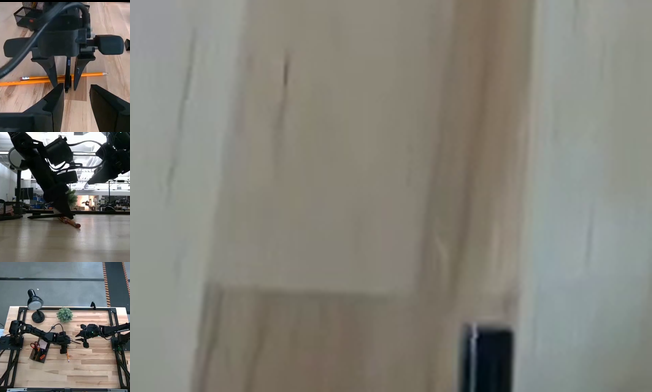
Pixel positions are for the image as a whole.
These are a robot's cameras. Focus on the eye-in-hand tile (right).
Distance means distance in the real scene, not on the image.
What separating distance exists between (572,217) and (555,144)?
11 mm

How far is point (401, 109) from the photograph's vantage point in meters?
0.130

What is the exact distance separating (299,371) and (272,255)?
0.68 inches

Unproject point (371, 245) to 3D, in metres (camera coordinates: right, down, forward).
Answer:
(-0.003, 0.007, 0.124)

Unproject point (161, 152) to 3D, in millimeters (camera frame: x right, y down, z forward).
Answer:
(-34, -6, 133)

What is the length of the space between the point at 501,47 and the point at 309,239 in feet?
0.132

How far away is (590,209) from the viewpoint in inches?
4.76

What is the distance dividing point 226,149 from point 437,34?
1.41 inches

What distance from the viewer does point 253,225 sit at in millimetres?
127

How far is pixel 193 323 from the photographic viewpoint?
4.85 inches

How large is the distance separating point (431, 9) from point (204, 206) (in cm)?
4.5

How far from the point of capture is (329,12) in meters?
0.138

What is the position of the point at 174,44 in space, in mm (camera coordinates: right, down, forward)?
(-33, -23, 140)

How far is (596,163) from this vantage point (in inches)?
4.86

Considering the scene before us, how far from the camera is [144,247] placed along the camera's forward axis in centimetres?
12.8

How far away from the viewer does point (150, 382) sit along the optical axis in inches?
4.76

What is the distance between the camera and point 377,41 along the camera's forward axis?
0.135 metres
